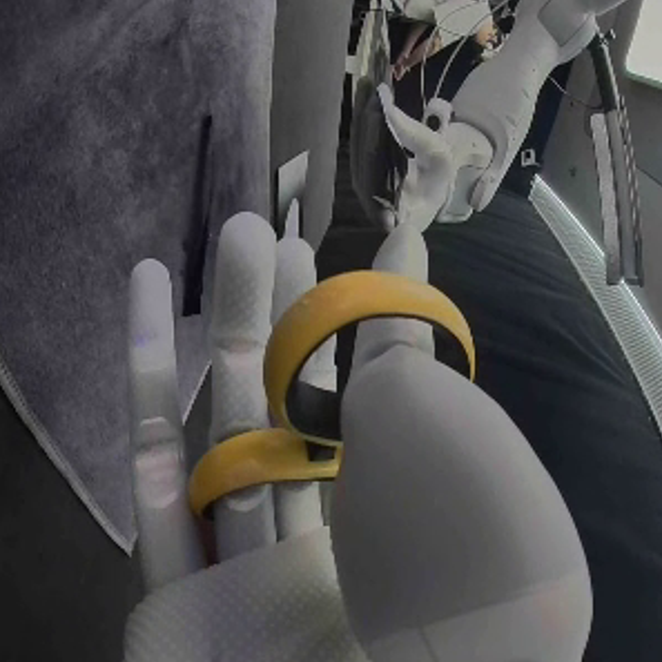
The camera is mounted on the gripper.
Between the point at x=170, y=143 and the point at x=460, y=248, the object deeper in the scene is the point at x=460, y=248.
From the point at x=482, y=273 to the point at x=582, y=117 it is 153cm.
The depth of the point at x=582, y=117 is 162cm.
